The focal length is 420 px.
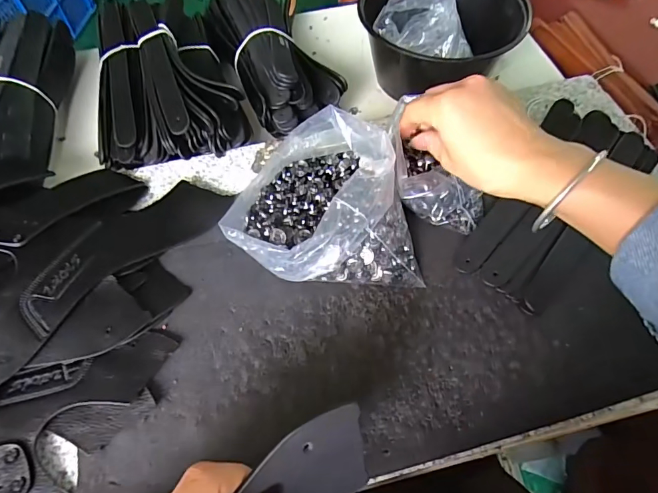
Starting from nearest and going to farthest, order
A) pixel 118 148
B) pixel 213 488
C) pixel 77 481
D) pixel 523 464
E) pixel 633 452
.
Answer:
pixel 213 488 < pixel 77 481 < pixel 118 148 < pixel 633 452 < pixel 523 464

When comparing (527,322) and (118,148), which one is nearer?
(527,322)

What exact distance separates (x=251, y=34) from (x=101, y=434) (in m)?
0.385

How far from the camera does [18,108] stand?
0.397 metres

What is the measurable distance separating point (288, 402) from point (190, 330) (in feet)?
0.291

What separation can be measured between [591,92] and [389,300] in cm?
31.1

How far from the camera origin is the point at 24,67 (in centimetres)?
42.4

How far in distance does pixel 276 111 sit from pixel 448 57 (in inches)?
7.09

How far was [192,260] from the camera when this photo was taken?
1.115ft

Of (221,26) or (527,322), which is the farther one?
(221,26)

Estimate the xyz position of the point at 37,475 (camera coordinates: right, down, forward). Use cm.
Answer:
(-18.0, 14.2, 26.3)

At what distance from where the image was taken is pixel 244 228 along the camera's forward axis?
305mm

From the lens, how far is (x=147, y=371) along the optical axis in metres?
0.289

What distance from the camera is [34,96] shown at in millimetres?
421

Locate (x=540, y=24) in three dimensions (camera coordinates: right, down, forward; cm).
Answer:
(28.6, -30.0, 57.4)

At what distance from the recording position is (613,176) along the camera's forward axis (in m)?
0.253

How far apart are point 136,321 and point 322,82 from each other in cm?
27.9

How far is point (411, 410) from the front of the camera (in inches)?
10.93

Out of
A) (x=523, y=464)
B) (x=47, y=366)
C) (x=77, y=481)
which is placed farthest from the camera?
(x=523, y=464)

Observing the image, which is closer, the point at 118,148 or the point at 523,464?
the point at 118,148

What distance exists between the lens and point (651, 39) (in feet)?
1.873

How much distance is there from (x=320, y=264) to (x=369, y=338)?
2.48 inches

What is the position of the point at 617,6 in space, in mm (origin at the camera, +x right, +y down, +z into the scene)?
(409, -341, 602)
